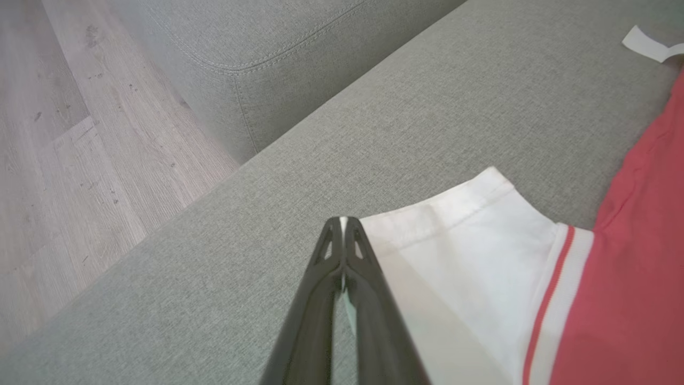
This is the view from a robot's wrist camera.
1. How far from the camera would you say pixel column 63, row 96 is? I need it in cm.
about 77.0 cm
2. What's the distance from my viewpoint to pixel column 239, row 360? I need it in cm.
about 14.8 cm
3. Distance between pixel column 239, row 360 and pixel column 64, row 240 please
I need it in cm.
about 75.6 cm
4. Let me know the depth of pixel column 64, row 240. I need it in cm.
about 59.6 cm
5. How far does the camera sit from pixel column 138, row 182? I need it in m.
about 0.641 m
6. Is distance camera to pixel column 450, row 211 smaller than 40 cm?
yep
